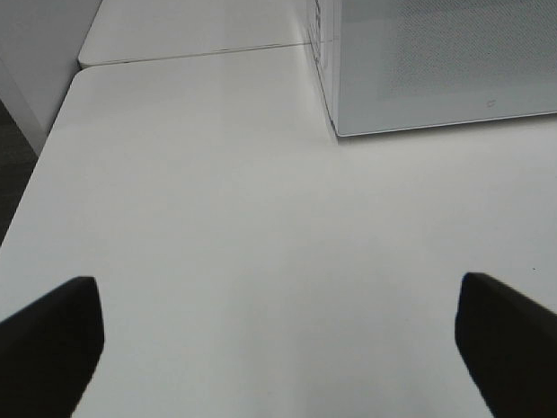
### Give me the direct distance from pixel [365, 302] to pixel [330, 93].
A. 2 cm
B. 11 cm
C. 5 cm
D. 24 cm
D. 24 cm

### Pixel [59, 156] is how far from the camera?
A. 29 cm
B. 107 cm
C. 55 cm
D. 206 cm
C. 55 cm

### Depth of pixel [237, 37] from the viewer?
A. 124 cm
B. 39 cm
C. 70 cm
C. 70 cm

### Tell me the distance between pixel [368, 39] and pixel [83, 364].
A. 9 cm
B. 78 cm
C. 38 cm
D. 19 cm
C. 38 cm

### In the actual world, pixel [216, 36] is how far from pixel [237, 37]?
A. 4 cm
B. 17 cm
C. 8 cm
A. 4 cm

